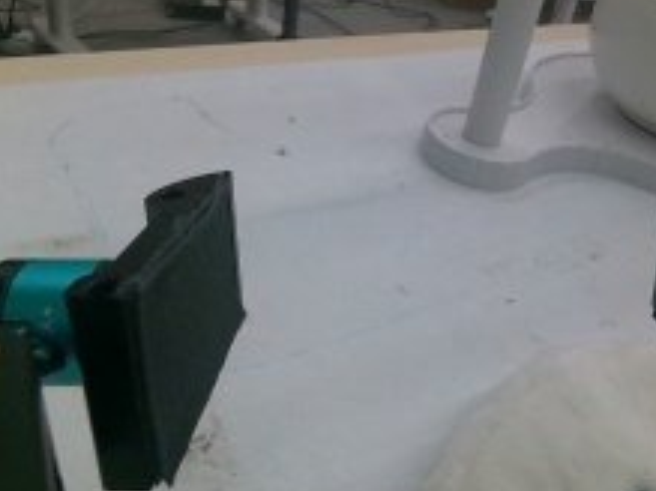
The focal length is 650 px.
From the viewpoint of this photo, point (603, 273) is 26.7 cm away.
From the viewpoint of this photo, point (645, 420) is 20.8 cm away.
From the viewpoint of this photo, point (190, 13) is 206.4 cm away.
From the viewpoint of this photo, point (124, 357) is 7.1 cm away.
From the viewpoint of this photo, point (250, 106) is 34.3 cm away.
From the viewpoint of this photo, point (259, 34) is 198.7 cm away.
